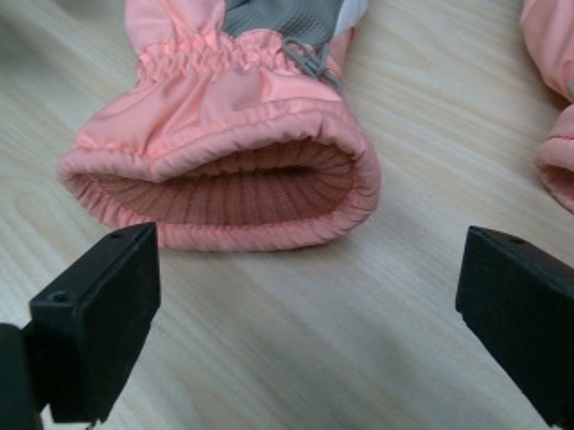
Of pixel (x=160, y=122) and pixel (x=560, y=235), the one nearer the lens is pixel (x=160, y=122).
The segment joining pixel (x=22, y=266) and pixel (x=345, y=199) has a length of 121 mm.
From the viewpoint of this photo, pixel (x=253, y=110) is 91 mm away.
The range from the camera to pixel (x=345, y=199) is 125 mm.
